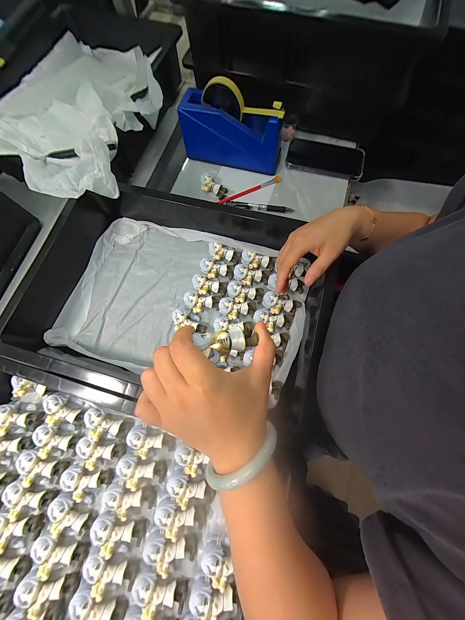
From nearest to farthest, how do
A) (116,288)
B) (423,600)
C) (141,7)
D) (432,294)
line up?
(423,600) → (432,294) → (116,288) → (141,7)

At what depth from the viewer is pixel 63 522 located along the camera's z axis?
0.861ft

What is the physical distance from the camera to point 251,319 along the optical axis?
376mm

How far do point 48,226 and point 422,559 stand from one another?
0.700 meters

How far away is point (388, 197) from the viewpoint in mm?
625

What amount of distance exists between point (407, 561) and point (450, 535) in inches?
1.73

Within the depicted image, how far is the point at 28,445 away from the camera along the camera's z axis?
295 mm

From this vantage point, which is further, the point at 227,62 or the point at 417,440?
the point at 227,62

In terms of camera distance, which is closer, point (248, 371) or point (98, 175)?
point (248, 371)

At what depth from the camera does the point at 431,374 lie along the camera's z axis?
0.505 ft

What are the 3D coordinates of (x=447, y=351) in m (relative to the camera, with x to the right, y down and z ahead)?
(0.158, 0.030, 0.153)

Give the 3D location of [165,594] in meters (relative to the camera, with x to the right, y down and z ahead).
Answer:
(-0.078, 0.330, 0.243)

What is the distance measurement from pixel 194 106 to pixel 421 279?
0.462m

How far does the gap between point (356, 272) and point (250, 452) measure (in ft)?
0.838

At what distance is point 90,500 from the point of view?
0.940 ft

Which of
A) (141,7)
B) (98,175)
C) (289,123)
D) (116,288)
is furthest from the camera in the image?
(141,7)

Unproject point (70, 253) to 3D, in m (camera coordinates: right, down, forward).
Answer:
(-0.405, -0.140, 0.524)

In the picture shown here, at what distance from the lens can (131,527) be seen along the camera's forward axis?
0.866ft

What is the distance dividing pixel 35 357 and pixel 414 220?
593mm

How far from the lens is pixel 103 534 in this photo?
0.253 m

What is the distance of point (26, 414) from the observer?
30.2 cm

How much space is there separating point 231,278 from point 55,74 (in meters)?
0.594
